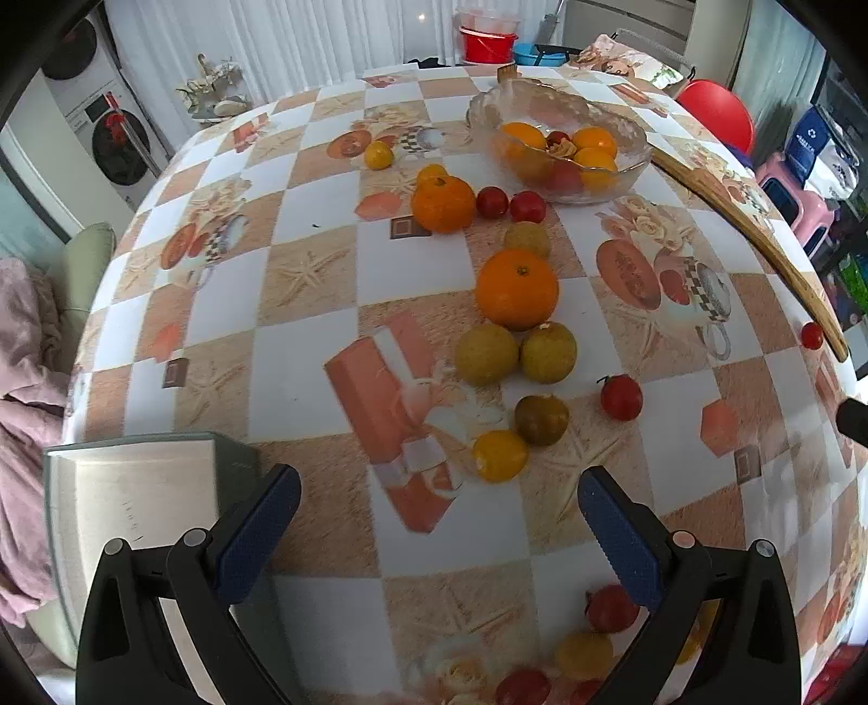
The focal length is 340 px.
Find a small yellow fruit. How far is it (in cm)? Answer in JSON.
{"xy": [378, 155], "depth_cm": 20.5}
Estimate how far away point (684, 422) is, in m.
0.136
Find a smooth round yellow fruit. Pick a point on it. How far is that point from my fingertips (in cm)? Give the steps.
Where the fingertips would meet: pixel (436, 457), depth ≈ 13.1 cm
Smooth round yellow fruit: pixel (486, 353), depth ≈ 13.6 cm
Forward = object depth − fingertip depth = 13.6 − 13.1 = 0.5 cm
Right of the fingertips ≈ 2.1 cm
Down from the fingertips ≈ -4.2 cm
Distance = √(forward² + right² + down²) = √(0.5² + 2.1² + (-4.2)²) = 4.7 cm
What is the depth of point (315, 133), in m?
0.256
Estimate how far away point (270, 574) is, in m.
0.123
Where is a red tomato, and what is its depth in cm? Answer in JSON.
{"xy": [525, 206], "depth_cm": 17.3}
